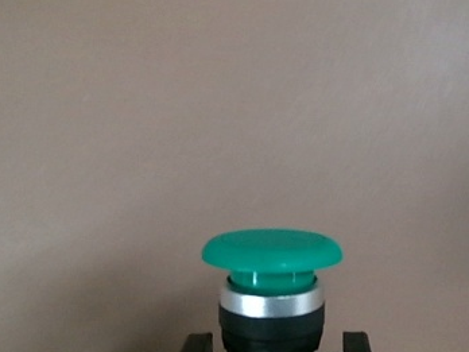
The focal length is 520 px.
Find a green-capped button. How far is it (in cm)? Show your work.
Location: (267, 260)
Edge pixels: (206, 262), (338, 262)
Apparent size = 338 - 206 = 132 px
True size ≈ 3.5 cm
Distance = focal length · true size / apparent size = 520 · 3.5 / 132 = 13.8 cm
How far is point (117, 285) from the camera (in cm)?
33.7
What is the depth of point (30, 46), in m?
0.34
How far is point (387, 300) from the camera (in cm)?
34.5
